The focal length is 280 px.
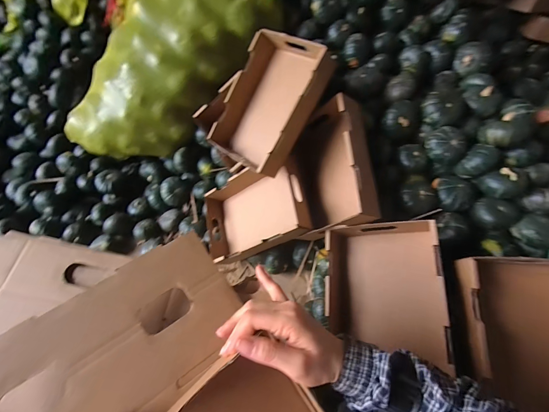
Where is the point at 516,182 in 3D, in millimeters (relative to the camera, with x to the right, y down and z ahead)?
(516, -48, 598)

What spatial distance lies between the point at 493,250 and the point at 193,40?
876mm

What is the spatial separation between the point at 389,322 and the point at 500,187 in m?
0.387

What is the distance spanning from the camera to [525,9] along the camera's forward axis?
92.2cm

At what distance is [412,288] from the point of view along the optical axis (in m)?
0.540

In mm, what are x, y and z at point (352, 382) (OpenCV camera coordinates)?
(75, 168, 261)

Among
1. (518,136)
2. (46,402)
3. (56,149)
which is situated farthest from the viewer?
(56,149)

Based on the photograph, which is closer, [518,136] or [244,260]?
[518,136]

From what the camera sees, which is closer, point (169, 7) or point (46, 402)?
point (46, 402)

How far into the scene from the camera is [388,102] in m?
0.709

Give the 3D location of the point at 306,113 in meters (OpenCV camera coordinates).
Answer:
(0.073, -0.212, 0.638)

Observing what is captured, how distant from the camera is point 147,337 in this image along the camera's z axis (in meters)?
0.302

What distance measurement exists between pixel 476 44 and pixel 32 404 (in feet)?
3.625

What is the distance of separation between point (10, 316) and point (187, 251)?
223 millimetres

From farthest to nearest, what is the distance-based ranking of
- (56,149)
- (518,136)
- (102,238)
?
1. (56,149)
2. (102,238)
3. (518,136)

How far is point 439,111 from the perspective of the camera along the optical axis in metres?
0.657

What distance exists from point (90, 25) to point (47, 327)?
1.151 metres

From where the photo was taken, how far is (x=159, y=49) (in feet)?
2.374

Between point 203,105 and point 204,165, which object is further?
point 204,165

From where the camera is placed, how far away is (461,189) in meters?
0.654

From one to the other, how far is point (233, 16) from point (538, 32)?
41.27 inches

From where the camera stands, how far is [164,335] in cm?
31.0

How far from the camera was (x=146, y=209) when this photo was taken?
92.2 centimetres
